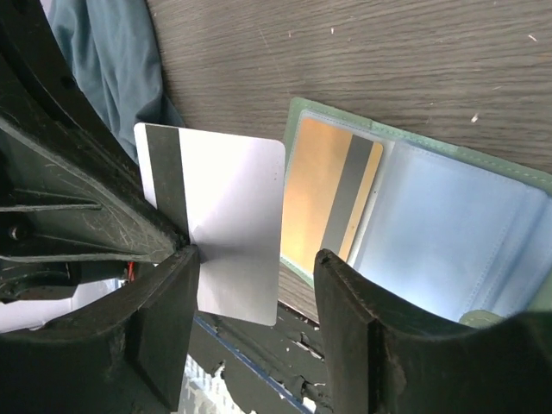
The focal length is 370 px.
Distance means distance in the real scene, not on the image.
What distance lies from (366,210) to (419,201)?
29 mm

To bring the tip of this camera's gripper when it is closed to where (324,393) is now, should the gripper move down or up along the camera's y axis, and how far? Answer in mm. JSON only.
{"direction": "down", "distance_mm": 97}

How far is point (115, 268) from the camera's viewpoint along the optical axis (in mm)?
419

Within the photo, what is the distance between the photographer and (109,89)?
1.356ft

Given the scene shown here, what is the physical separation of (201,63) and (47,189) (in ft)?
0.666

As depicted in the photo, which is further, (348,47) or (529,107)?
(348,47)

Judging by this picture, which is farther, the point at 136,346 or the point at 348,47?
the point at 348,47

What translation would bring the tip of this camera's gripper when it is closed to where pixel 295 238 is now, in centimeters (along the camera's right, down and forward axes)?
(2.0, 0.0, 8.2)

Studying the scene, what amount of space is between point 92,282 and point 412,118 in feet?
1.305

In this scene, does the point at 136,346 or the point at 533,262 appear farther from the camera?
the point at 533,262

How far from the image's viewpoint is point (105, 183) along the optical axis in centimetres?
13.3

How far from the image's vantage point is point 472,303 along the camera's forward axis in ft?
0.511

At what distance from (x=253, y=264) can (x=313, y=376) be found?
135 millimetres

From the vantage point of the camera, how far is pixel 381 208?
0.605 feet

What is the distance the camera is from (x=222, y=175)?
0.126 metres

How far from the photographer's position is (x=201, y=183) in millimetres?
129

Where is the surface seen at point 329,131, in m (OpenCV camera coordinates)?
(0.029, -0.041, 0.204)

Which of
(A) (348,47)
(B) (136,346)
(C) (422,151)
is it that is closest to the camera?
(B) (136,346)

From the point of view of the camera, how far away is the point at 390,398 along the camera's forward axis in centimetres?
6.4

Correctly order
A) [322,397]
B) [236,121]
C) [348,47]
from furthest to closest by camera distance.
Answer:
[236,121] > [322,397] > [348,47]

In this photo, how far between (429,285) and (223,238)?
0.315 feet

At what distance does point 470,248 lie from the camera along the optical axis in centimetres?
15.5

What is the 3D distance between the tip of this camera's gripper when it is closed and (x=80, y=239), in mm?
73

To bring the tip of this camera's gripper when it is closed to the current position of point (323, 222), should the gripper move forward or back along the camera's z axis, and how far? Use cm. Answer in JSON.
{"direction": "forward", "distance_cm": 6.4}

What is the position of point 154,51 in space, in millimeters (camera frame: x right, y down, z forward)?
(-118, -151, 358)

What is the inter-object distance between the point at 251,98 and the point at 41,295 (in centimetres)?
28.1

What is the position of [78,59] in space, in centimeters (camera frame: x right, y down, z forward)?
(-22.8, -17.1, 42.0)
